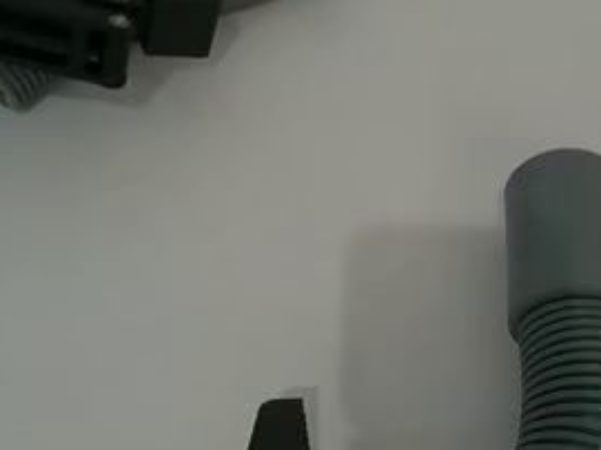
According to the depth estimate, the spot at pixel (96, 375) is 20.7 cm from the camera.
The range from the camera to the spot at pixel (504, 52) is 25.6 cm.
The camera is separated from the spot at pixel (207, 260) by 22.3 cm.
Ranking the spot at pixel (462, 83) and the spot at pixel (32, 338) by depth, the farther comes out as the spot at pixel (462, 83).
